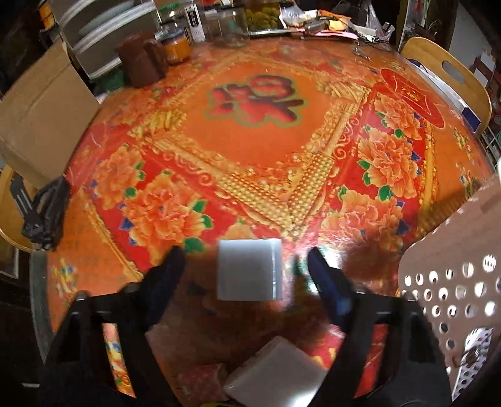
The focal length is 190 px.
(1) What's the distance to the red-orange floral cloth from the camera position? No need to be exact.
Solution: 0.20 metres
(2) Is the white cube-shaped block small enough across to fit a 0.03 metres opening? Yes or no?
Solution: No
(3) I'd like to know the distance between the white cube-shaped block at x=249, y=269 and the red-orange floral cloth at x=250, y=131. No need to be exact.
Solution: 0.15 metres
